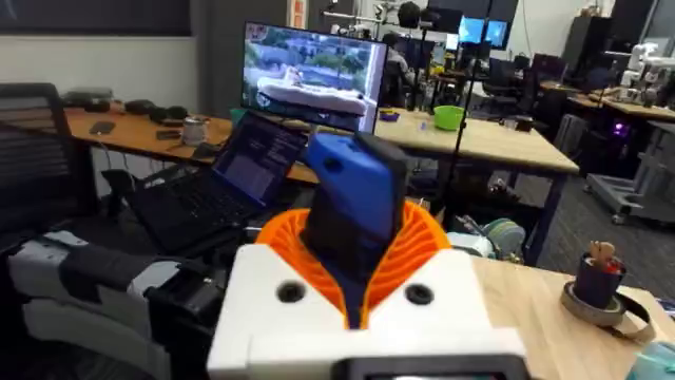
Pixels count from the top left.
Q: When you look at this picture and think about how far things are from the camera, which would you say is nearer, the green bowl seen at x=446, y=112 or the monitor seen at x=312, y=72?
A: The monitor.
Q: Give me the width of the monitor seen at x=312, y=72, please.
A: 0.36 meters.
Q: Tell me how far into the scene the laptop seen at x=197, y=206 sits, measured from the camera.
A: 0.95 meters.
